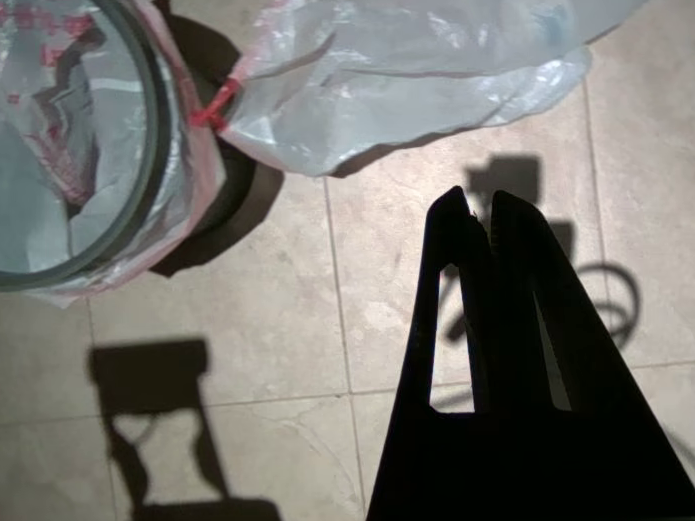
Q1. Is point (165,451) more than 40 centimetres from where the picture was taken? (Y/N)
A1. Y

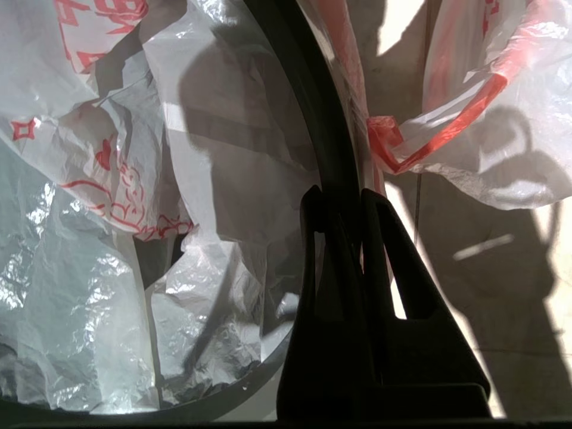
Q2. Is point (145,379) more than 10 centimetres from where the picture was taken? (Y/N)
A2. Y

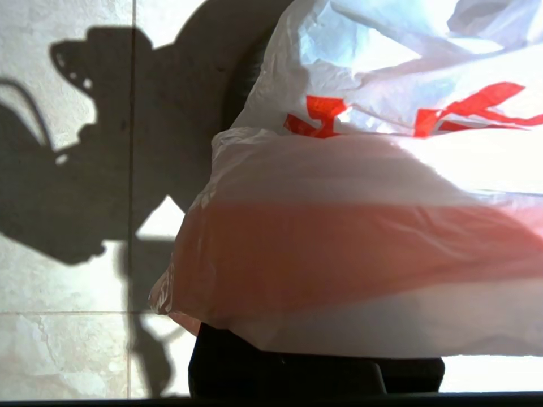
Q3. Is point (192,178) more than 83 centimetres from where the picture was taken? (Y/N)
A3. N

